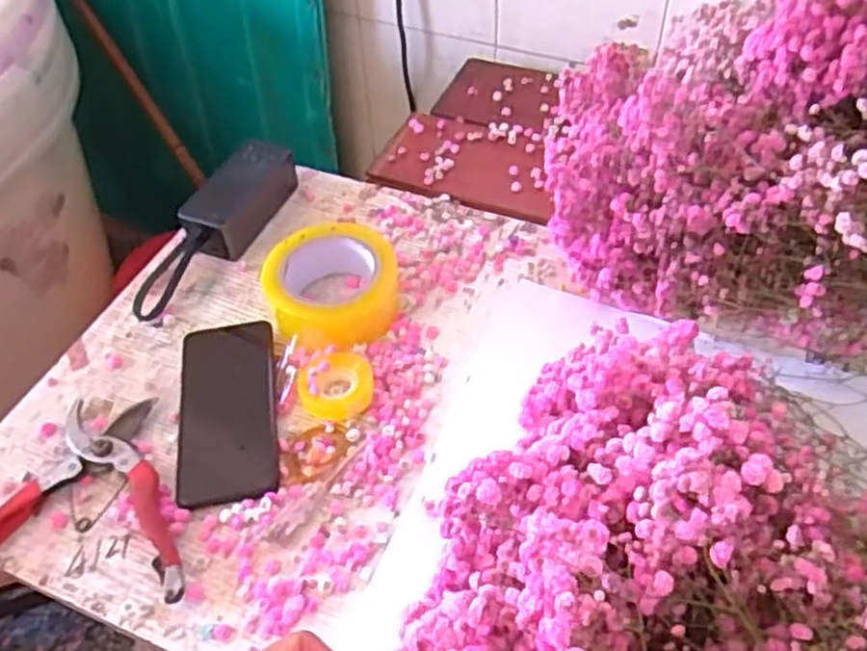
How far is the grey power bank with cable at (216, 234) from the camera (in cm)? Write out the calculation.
Edge pixels: (290, 150), (133, 314)
Physical span across the view: about 21.5 cm
Span in pixels = sqrt((290 - 133)^2 + (314 - 150)^2) = 227 px
Focal length: about 760 px
Depth = focal length * physical span / span in pixels = 760 * 21.5 / 227 = 72.0 cm
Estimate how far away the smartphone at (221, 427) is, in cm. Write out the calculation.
Edge pixels: (227, 326), (227, 503)
Physical span across the view: about 14.2 cm
Span in pixels = 503 - 326 = 177 px
Depth = focal length * physical span / span in pixels = 760 * 14.2 / 177 = 61.0 cm
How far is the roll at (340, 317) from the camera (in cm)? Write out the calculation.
Edge pixels: (260, 283), (399, 283)
Physical span across the view: about 12.1 cm
Span in pixels = 399 - 260 = 139 px
Depth = focal length * physical span / span in pixels = 760 * 12.1 / 139 = 66.2 cm
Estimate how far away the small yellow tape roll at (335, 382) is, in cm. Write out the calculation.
Edge pixels: (296, 386), (374, 386)
Physical span across the view: about 6.2 cm
Span in pixels = 374 - 296 = 78 px
Depth = focal length * physical span / span in pixels = 760 * 6.2 / 78 = 60.4 cm
